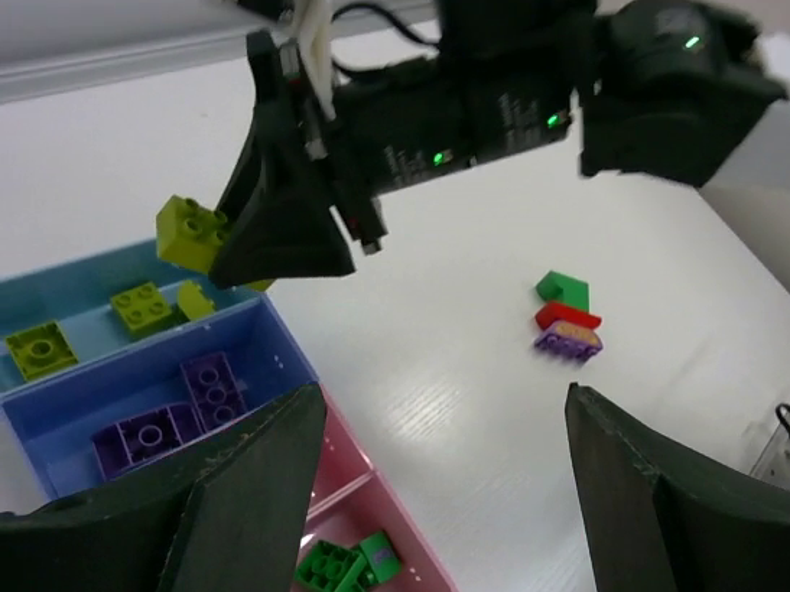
> Looking from the camera, should the label 'the green brick seen at (39, 348) is on the right of the purple lego seen at (210, 383)' be rejected? Format: JSON
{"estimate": "yes"}
> Scanning the photo from its right edge to its left, does the centre come after or before the green brick seen at (39, 348)? Format: JSON
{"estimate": "before"}
> With respect to the purple lego seen at (210, 383), does a leftward slide of the gripper in the camera image move it away from it or toward it? Format: JSON
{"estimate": "toward it"}
